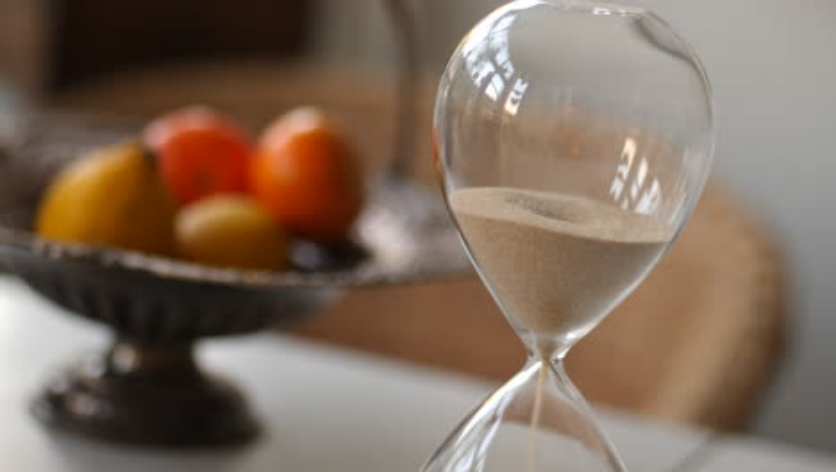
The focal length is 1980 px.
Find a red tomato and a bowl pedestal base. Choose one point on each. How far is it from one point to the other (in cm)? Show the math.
Red tomato: pixel (308, 176), depth ≈ 106.1 cm
Bowl pedestal base: pixel (147, 399), depth ≈ 100.8 cm
Offset in the image plane ≈ 14.0 cm
Depth offset = 106.1 − 100.8 = 5.3 cm
Total distance = √(offset in the image plane² + depth offset²) = √(14.0² + 5.3²) = 15.0 cm
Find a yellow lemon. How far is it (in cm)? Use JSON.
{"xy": [109, 202], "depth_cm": 97.2}
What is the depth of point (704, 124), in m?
0.757
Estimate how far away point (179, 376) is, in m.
1.024
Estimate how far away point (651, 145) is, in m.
0.756
